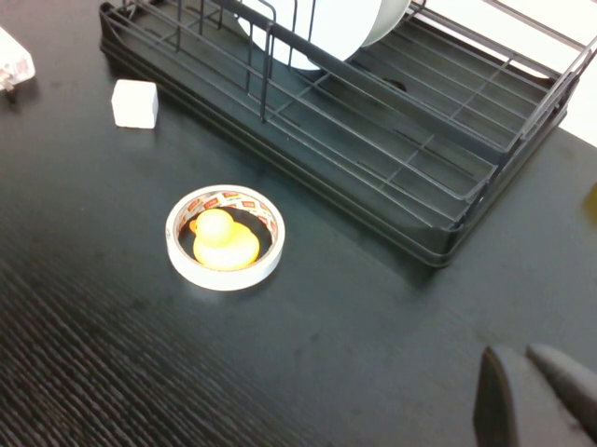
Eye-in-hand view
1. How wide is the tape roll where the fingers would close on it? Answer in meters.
The true width of the tape roll is 0.092 m.
